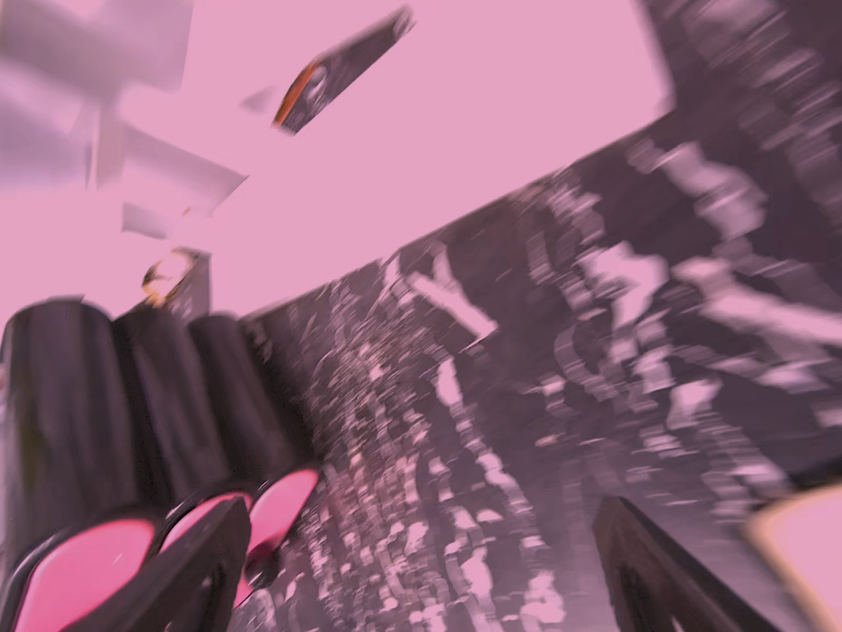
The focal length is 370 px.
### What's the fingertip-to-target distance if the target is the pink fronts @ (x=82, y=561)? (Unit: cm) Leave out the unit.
22.5

